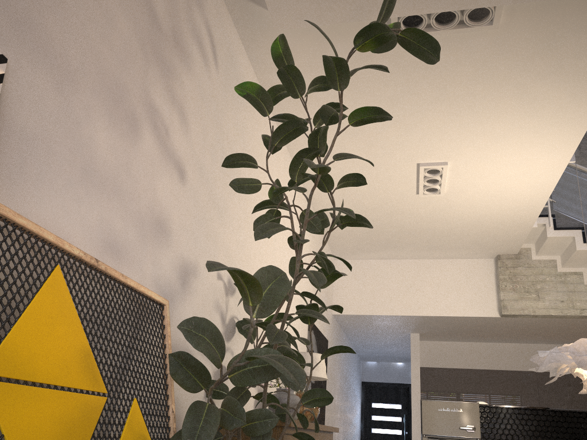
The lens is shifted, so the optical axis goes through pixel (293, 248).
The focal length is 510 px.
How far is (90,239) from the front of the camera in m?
1.77

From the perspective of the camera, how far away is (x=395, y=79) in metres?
3.67

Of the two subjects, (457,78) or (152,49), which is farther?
(457,78)

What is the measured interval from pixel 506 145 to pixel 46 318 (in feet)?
13.3

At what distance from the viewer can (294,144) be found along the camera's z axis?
4.58 m

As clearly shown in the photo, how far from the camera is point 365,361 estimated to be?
37.6 feet

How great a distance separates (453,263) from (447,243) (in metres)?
0.63

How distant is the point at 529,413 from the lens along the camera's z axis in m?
7.93

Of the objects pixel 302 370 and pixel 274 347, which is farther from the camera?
pixel 274 347

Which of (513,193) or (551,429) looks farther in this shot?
(551,429)

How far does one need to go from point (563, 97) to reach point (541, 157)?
0.88 m

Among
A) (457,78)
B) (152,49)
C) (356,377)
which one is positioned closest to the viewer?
(152,49)

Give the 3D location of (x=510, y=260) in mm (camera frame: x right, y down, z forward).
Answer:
(2900, 167, 6783)

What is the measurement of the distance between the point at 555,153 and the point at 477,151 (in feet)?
2.18

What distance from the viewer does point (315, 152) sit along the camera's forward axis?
2.64 meters

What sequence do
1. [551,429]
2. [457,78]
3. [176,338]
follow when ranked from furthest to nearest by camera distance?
[551,429], [457,78], [176,338]

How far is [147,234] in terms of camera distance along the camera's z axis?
7.07 feet

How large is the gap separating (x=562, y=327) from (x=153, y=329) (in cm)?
655

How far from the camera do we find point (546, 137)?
4.23 m

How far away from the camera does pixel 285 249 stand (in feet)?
14.9

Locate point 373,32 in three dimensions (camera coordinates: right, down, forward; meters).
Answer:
(0.32, -0.85, 2.00)

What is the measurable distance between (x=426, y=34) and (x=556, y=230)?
468 cm

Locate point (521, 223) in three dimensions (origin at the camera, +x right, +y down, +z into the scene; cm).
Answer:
(264, -28, 587)
